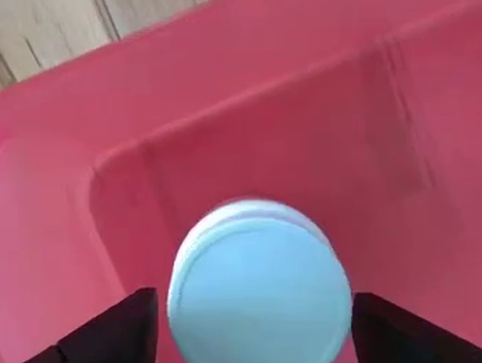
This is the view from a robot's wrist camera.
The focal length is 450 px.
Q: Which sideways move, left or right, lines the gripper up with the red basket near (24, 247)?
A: Left
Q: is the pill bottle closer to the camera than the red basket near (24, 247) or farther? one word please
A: Closer
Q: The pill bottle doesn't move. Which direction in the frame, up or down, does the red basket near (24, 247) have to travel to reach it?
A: Down
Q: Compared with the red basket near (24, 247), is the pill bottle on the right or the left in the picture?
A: Right
